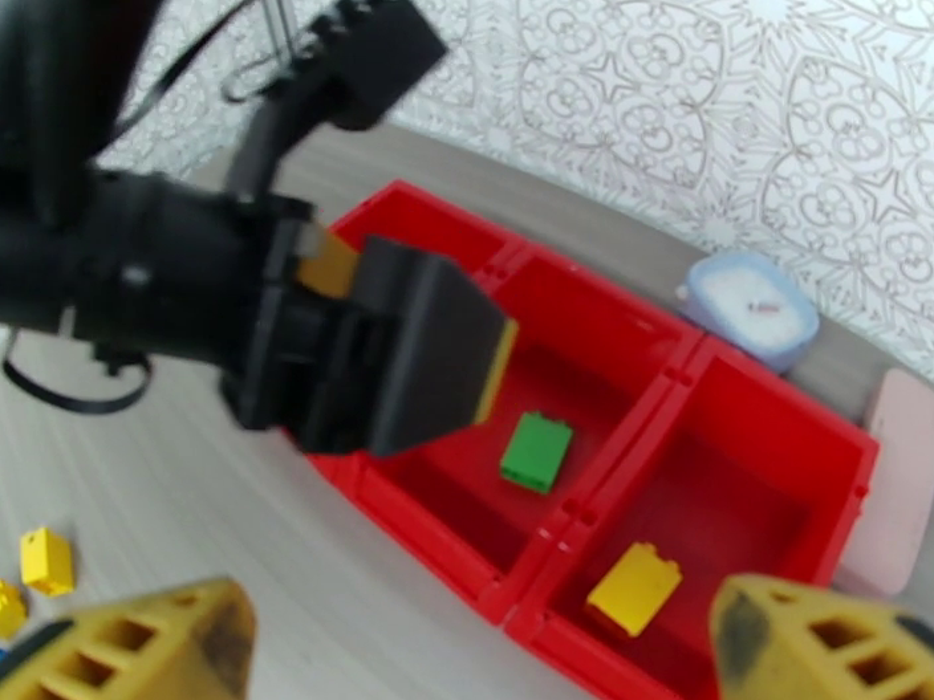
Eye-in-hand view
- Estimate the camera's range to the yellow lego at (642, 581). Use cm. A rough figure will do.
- 25 cm
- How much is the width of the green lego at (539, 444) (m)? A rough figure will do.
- 0.03 m
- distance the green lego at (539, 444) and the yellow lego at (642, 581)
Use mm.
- 102 mm
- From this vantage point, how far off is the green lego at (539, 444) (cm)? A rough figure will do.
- 32 cm
